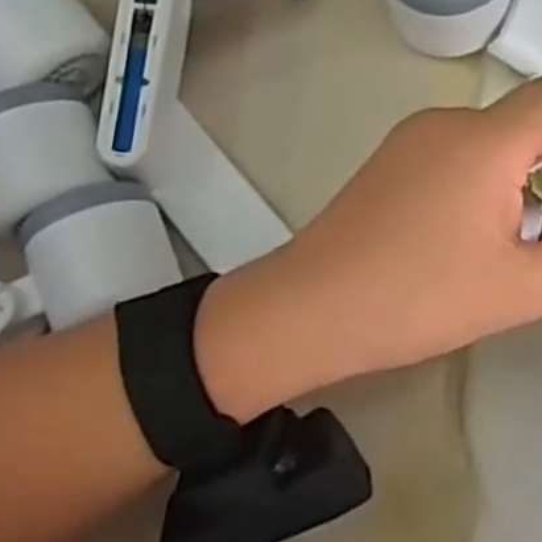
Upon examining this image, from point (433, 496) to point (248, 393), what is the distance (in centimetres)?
16.2

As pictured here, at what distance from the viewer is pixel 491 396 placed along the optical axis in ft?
1.378

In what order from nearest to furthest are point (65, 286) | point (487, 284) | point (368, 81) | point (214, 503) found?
point (487, 284) < point (214, 503) < point (65, 286) < point (368, 81)

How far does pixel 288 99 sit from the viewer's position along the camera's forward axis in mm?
450

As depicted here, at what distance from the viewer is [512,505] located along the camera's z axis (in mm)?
414

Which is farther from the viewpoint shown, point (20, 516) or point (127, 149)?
point (127, 149)

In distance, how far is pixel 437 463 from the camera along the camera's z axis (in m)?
0.420

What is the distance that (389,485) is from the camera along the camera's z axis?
42.0cm

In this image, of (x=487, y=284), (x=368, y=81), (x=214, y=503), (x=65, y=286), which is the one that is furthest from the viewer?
(x=368, y=81)

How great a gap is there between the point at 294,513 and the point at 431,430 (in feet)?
0.403

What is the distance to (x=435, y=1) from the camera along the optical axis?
39.9cm

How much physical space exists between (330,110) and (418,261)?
186 millimetres

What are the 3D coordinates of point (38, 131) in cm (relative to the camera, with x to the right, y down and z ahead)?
(-9.7, -5.9, 39.7)

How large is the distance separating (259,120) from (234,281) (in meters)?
0.159

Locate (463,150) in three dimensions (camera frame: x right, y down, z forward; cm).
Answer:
(5.9, -3.7, 28.3)

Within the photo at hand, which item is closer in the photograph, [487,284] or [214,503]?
[487,284]

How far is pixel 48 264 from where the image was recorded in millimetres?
401

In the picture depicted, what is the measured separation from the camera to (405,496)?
1.375 ft

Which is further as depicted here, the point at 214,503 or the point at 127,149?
the point at 127,149

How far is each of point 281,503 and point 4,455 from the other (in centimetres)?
9.2

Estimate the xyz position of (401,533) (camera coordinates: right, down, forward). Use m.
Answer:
(0.058, 0.114, 0.417)

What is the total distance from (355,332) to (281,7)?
0.742 feet

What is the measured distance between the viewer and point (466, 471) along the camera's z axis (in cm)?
41.7
